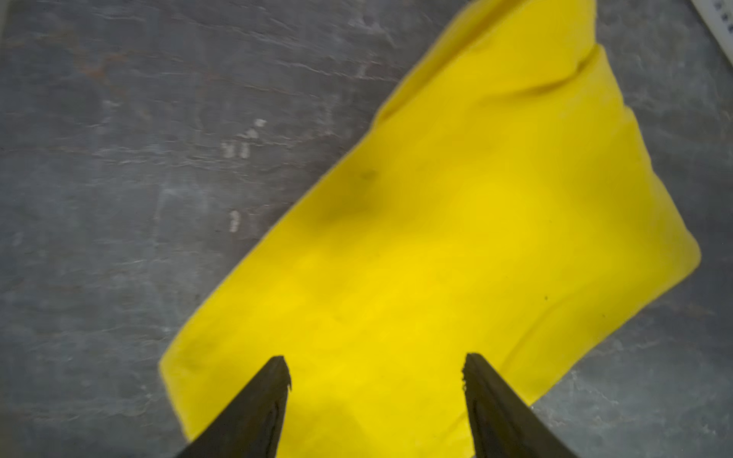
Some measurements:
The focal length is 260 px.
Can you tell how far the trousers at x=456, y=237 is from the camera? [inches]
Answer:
Maybe 6.9 in.
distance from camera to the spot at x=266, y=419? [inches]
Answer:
The camera is 3.1 in from the spot at x=266, y=419.
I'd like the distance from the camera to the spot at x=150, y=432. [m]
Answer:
About 0.201 m from the camera.
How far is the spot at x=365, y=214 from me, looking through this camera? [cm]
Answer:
Its depth is about 17.5 cm.
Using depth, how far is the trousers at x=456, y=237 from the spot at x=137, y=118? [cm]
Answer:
They're about 23.0 cm apart.
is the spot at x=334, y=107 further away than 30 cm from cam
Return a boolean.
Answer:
False
